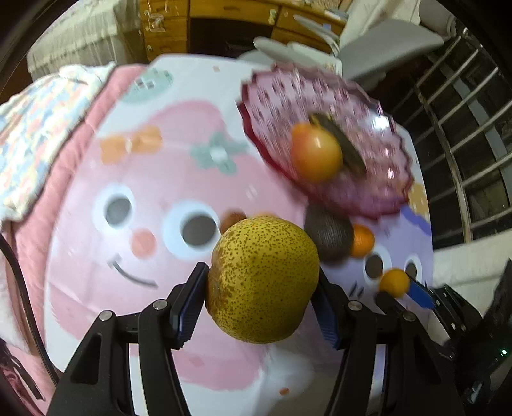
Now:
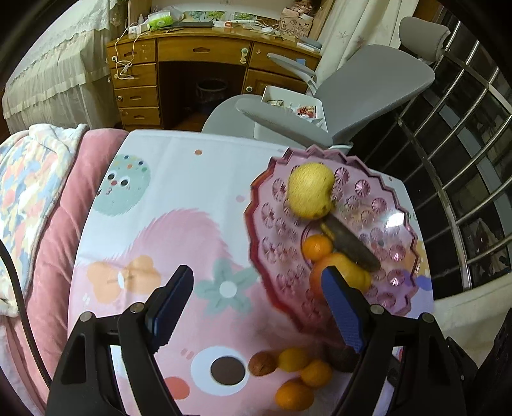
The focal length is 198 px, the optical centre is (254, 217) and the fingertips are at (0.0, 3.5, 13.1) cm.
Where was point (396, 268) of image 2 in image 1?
[388, 181]
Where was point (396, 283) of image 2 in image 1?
[385, 193]
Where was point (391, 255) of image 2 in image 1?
[383, 169]
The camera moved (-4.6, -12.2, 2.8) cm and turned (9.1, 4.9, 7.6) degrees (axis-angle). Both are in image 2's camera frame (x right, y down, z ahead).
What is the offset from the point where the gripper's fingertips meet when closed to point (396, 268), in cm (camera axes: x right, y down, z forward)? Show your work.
Same point in image 1: (388, 181)
Lens distortion: too large to triangulate
Depth by eye ≈ 23.7 cm
Right of the camera ≈ 21.6 cm
Down from the camera ≈ 7.8 cm
Offset = (right, down, depth) - fingertips = (21.6, 7.8, 23.7) - (0.0, 3.5, 13.1) = (21.6, 4.3, 10.6) cm
Would the fingertips close on that exact spot? no
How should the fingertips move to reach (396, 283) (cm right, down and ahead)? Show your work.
Same point in image 1: (385, 193)
Lens distortion: too large to triangulate
Depth by eye ≈ 22.3 cm
Right of the camera ≈ 20.7 cm
Down from the camera ≈ 9.7 cm
Offset = (right, down, depth) - fingertips = (20.7, 9.7, 22.3) - (0.0, 3.5, 13.1) = (20.7, 6.2, 9.2) cm
Would the fingertips close on that exact spot? no
